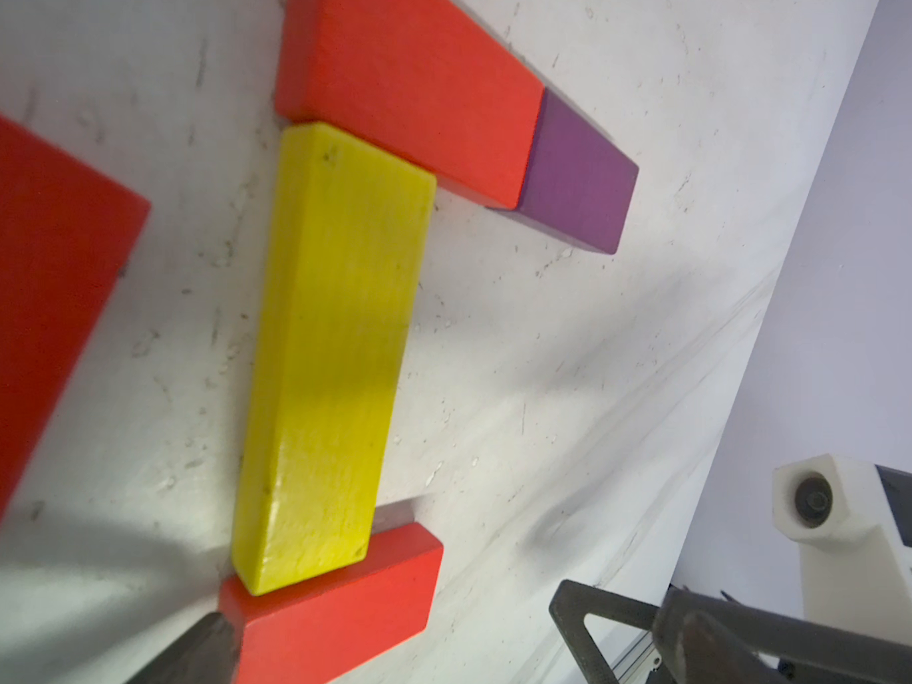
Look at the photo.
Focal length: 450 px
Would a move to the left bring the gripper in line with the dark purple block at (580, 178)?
nope
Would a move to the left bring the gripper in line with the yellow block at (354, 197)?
yep
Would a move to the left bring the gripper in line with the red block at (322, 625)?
yep
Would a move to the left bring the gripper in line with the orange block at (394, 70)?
yep
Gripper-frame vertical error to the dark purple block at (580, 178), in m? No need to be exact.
It's 0.08 m up.
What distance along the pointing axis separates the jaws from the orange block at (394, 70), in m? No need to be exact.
Estimated 0.04 m.
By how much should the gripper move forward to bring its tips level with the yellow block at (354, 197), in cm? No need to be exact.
Roughly 3 cm.
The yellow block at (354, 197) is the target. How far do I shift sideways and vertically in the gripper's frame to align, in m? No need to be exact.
It's 0.02 m left and 0.08 m up in the gripper's frame.
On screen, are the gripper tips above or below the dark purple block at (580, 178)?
In the image, the gripper tips are below the dark purple block at (580, 178).
